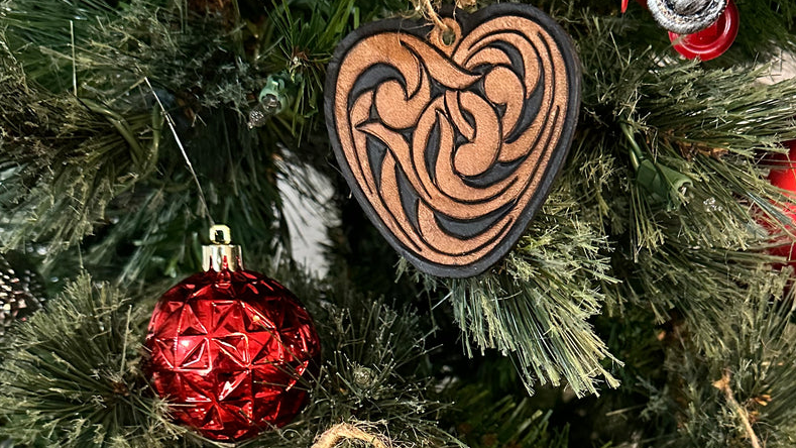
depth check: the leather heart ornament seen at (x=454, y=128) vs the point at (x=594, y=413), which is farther That would be the point at (x=594, y=413).
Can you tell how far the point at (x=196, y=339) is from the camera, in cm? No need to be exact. About 45 cm.
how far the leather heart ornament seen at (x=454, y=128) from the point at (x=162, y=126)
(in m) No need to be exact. roughly 0.13 m
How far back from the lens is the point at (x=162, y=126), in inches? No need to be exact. About 19 in from the camera.
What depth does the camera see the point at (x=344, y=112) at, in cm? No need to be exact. Maybe 42 cm.
